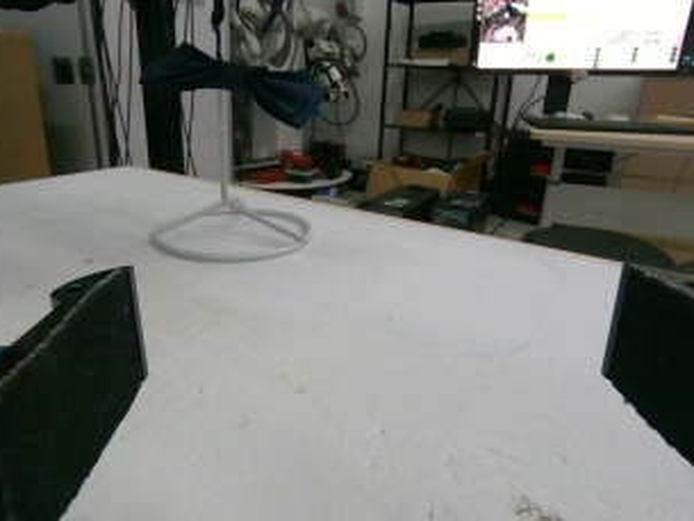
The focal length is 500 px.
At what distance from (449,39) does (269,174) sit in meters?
1.331

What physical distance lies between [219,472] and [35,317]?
0.170 m

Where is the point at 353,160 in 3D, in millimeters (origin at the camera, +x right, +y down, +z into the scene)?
(43, -713, 3540)

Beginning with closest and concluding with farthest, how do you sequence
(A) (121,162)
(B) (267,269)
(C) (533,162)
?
(B) (267,269) → (A) (121,162) → (C) (533,162)

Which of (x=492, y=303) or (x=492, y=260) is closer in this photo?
(x=492, y=303)

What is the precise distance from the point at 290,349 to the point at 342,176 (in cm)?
304.8

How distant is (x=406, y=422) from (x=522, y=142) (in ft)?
8.797

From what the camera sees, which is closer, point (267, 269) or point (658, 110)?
point (267, 269)

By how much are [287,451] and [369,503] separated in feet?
0.124

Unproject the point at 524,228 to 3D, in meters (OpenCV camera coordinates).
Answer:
(0.963, -0.174, 2.750)

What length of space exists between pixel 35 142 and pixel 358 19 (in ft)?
7.188

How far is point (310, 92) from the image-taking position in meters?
0.332

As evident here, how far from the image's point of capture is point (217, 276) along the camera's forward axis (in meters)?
0.341

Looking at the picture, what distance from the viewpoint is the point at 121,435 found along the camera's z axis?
0.188 metres

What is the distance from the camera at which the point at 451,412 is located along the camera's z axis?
21.5cm

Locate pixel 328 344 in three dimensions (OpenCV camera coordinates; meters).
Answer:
(-0.010, 0.045, 0.263)

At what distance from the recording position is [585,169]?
2444 mm

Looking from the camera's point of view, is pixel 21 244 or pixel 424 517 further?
pixel 21 244

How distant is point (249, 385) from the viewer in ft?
0.738

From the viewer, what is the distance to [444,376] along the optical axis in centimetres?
24.1

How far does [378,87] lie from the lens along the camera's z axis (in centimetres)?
337.5

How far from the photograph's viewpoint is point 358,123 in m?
3.522

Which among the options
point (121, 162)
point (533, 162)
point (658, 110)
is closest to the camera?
point (121, 162)
